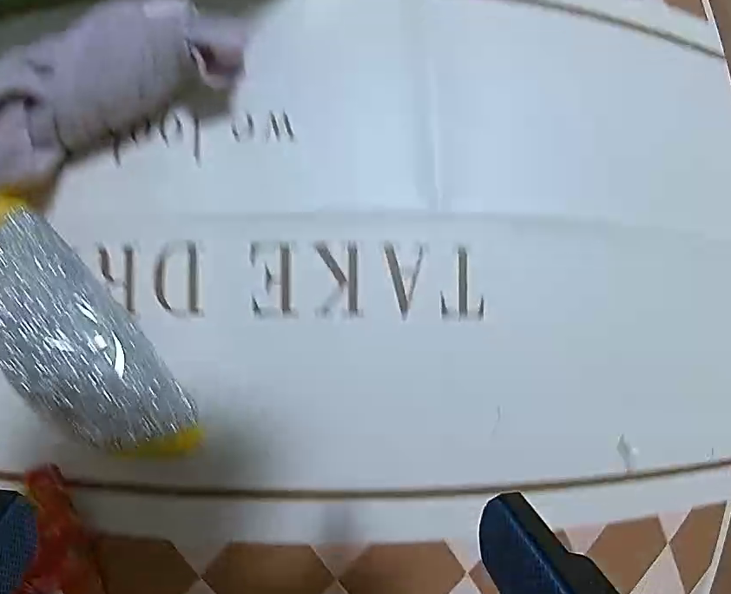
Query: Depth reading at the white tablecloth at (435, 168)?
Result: about 8 inches
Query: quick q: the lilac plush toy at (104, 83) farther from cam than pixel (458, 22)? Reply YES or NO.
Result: NO
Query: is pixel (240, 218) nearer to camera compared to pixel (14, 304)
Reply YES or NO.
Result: NO
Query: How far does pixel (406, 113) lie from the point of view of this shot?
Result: about 8 inches
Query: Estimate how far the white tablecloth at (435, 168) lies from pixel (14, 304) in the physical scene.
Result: about 6 inches
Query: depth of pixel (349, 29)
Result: about 8 inches
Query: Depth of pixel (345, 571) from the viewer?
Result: about 8 inches
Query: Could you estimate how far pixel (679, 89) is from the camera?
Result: about 9 inches
